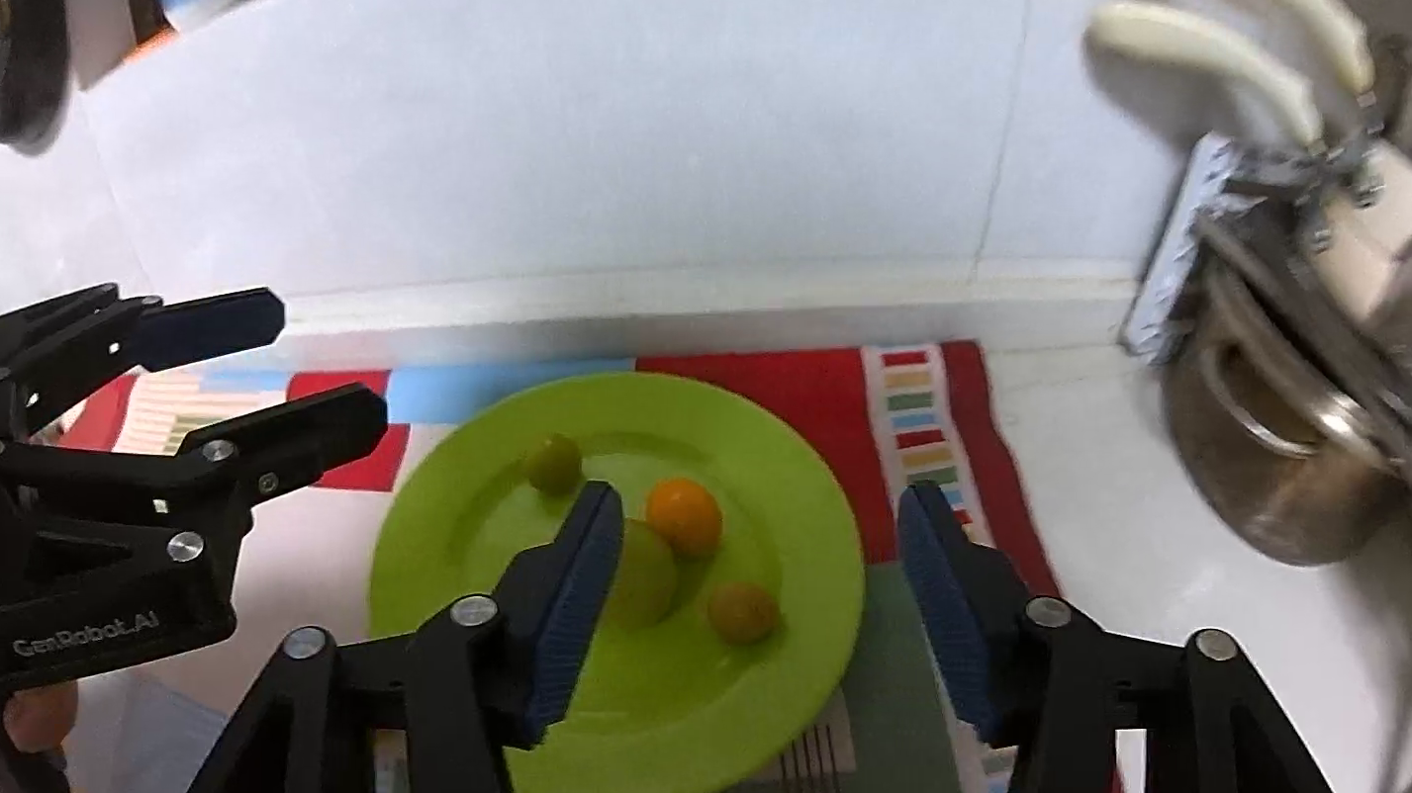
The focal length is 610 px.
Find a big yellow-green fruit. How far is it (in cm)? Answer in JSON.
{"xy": [643, 587], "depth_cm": 21.0}
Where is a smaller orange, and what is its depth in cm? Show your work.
Location: (682, 511)
Opposite edges: (656, 485), (718, 547)
Span in pixels = sqrt((718 - 656)^2 + (547 - 485)^2) = 88 px
Actual span ≈ 3.8 cm
Distance = focal length * actual span / span in pixels = 610 * 3.8 / 88 = 26.3 cm
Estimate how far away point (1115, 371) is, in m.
0.361
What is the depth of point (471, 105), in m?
0.258
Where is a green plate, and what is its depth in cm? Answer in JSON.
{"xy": [677, 717], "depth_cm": 19.7}
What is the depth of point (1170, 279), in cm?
31.9
